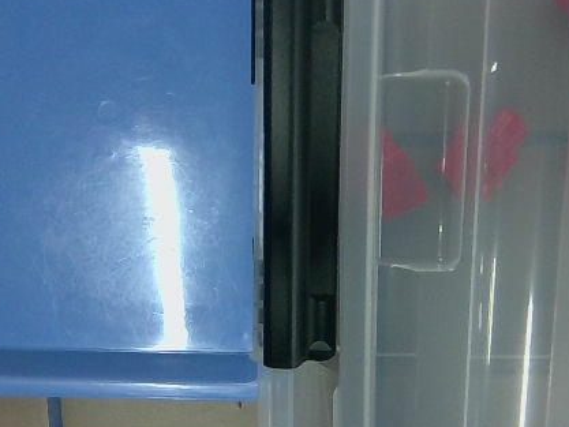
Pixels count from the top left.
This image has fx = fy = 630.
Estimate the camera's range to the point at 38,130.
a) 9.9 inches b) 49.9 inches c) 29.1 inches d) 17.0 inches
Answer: d
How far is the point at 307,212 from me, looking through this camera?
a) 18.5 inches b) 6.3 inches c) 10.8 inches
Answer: c
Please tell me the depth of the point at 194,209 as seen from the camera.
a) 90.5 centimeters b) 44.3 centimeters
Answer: b
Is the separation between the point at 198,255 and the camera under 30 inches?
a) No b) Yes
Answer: b
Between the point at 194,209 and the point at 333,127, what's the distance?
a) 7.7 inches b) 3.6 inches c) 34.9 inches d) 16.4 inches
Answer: a
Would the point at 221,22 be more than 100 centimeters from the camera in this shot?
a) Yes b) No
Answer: b
